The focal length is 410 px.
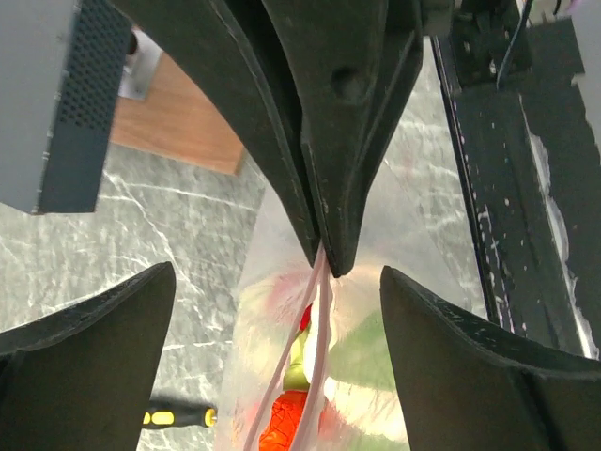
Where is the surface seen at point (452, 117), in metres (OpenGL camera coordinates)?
(0.160, 0.113, -0.429)

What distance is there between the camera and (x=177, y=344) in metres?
0.474

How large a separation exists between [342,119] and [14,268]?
64.9 cm

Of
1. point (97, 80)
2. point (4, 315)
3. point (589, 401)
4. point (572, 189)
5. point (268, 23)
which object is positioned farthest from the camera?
point (4, 315)

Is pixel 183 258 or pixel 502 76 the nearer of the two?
pixel 502 76

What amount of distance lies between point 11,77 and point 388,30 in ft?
0.742

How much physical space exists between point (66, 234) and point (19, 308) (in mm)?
125

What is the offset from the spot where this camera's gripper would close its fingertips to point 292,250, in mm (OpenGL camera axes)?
(-1, -9, -303)

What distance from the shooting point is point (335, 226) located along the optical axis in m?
0.121

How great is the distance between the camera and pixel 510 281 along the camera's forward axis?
15.04 inches

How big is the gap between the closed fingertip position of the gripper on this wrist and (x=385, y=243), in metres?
0.292

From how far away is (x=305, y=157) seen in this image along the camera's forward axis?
104 millimetres

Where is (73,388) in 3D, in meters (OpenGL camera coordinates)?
(-0.045, -0.033, -0.079)

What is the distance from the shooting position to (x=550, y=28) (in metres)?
0.412

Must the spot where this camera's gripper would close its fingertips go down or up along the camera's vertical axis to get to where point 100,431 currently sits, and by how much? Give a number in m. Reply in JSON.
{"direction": "down", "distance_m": 0.029}

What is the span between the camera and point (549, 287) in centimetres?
37.0

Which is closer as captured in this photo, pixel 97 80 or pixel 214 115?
pixel 97 80

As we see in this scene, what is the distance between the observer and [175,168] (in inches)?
20.58

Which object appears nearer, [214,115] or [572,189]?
[572,189]

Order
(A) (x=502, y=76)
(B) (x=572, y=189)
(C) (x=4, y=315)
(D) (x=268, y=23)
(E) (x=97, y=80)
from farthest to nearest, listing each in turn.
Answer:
1. (C) (x=4, y=315)
2. (A) (x=502, y=76)
3. (B) (x=572, y=189)
4. (E) (x=97, y=80)
5. (D) (x=268, y=23)

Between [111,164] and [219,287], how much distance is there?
0.245m

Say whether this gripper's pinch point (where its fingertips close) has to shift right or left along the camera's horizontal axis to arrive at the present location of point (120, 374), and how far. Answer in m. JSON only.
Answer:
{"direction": "left", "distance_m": 0.037}

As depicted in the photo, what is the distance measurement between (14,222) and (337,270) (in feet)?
2.070

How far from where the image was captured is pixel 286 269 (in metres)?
0.450

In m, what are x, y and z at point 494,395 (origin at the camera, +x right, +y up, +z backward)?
(0.031, -0.027, -0.065)

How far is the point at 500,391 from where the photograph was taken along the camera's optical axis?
2.48 inches

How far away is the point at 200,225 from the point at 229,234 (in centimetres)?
4.2
